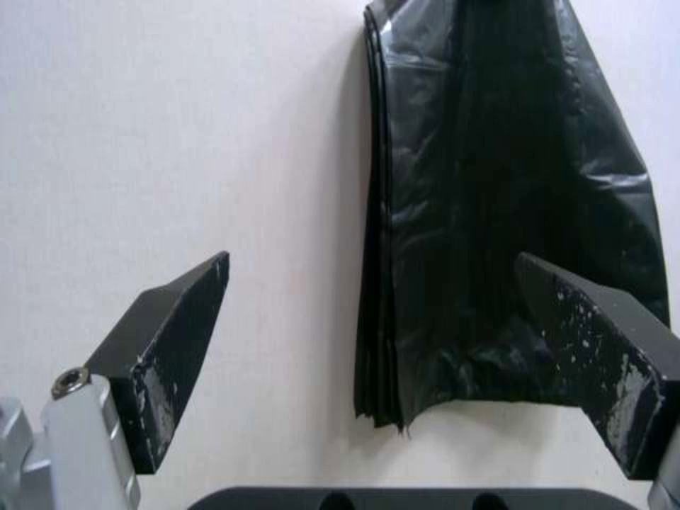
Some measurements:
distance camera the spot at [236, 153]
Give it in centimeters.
34 centimeters
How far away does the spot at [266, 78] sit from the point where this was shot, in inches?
13 inches
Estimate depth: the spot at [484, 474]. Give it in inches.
18 inches
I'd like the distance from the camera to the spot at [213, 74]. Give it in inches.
13 inches
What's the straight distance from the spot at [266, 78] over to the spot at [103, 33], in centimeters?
15 centimeters
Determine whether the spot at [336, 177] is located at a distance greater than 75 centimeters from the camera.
no
